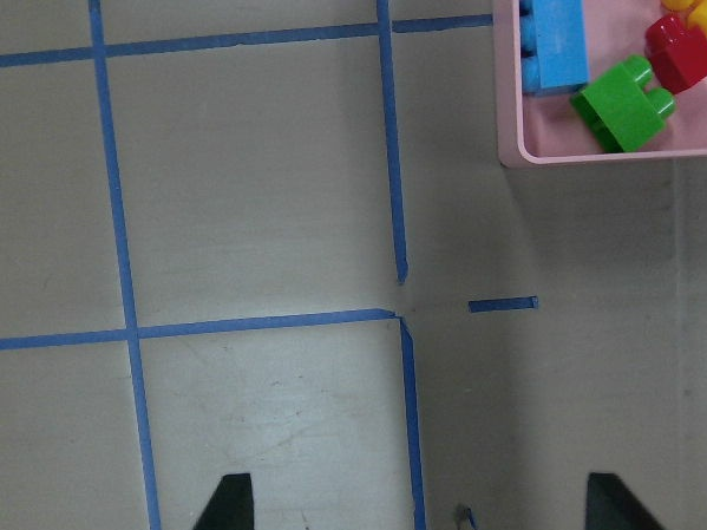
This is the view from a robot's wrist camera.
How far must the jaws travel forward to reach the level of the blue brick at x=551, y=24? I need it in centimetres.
28.9 centimetres ahead.
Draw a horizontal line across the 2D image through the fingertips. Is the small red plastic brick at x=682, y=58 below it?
No.
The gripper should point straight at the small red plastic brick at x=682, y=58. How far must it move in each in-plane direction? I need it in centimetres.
Correction is 22.0 centimetres right and 20.3 centimetres up.
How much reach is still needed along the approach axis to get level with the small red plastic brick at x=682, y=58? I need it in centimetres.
Something like 29.0 centimetres.
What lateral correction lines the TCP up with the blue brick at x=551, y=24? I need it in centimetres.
Maybe 11.7 centimetres right.
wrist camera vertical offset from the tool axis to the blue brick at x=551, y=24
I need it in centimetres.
Moving 22.8 centimetres up aligns it.
